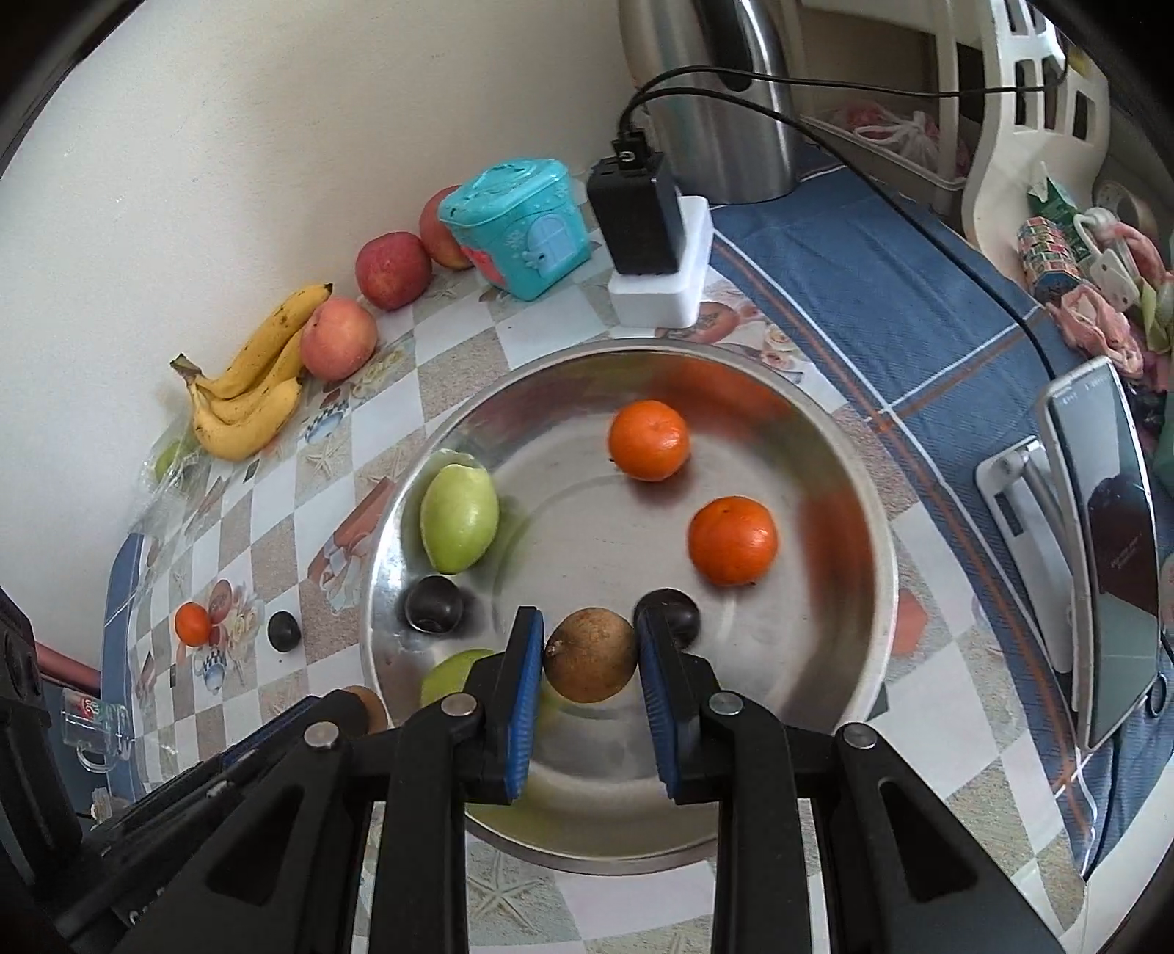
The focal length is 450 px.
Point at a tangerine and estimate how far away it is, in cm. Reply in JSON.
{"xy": [731, 531], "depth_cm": 15.8}
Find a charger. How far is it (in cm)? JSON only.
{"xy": [629, 187], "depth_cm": 17.7}
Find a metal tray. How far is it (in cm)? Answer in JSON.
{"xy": [800, 641], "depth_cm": 15.8}
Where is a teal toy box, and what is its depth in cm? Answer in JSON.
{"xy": [515, 220], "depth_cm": 23.9}
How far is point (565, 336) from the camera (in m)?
0.27
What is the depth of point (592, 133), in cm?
34.8
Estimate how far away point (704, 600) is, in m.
0.18
